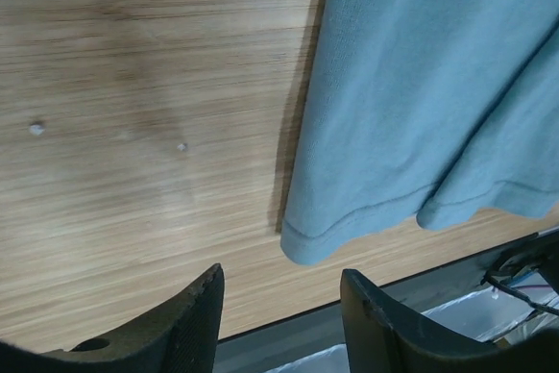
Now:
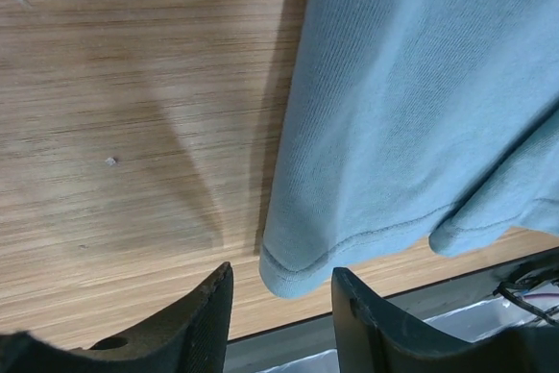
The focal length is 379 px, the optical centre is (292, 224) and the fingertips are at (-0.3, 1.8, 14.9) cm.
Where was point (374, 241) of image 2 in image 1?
[371, 215]
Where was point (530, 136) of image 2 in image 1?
[485, 122]
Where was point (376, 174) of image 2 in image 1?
[370, 155]
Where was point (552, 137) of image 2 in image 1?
[500, 121]
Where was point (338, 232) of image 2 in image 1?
[344, 205]
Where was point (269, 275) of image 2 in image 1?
[291, 246]
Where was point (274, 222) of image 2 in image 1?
[295, 196]
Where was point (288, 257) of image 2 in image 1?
[306, 225]
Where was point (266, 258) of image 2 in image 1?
[288, 230]
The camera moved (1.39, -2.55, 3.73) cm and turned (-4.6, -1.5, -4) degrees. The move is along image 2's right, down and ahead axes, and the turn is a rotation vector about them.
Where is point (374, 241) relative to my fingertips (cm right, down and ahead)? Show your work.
In image 1: (371, 215)
Lens distortion: small
With the camera's turn undone = (371, 215) rotated by (4.6, 1.5, 4) degrees = (383, 190)
Parallax in y = 190 - 241 = -51 px
Pixels from centre = 190 - 224 = -34 px
Depth = (focal length * move down - pixels from centre * move ahead) / parallax = (379 * (-2.55) - (-34) * 3.73) / (-51) = (-966.45 - (-126.82)) / (-51) = -839.63 / (-51) = 16.5 cm
Right of the camera = (x - centre x) * depth / focal length = (374 - 292) * 16.5 / 379 = 3.6 cm
Down from the camera = (y - centre y) * depth / focal length = (241 - 224) * 16.5 / 379 = 0.7 cm
From the fingertips = (right, down, depth) - fingertips = (3.6, 0.7, 16.5) - (-0.3, 1.8, 14.9) = (3.9, -1.1, 1.6) cm
Is that point where the fingertips would close? no
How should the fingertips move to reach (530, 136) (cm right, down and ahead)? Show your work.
In image 1: (485, 122)
Lens distortion: small
With the camera's turn undone = (485, 122) rotated by (4.6, 1.5, 4) degrees = (511, 102)
Parallax in y = 102 - 136 = -34 px
Pixels from centre = 102 - 224 = -122 px
Depth = (focal length * move down - pixels from centre * move ahead) / parallax = (379 * (-2.55) - (-122) * 3.73) / (-34) = (-966.45 - (-455.06)) / (-34) = -511.39 / (-34) = 15.0 cm
Right of the camera ~ 9.6 cm
Down from the camera ~ -3.5 cm
From the fingertips = (right, down, depth) - fingertips = (9.6, -3.5, 15.0) - (-0.3, 1.8, 14.9) = (9.9, -5.3, 0.1) cm
Is that point where the fingertips would close? no
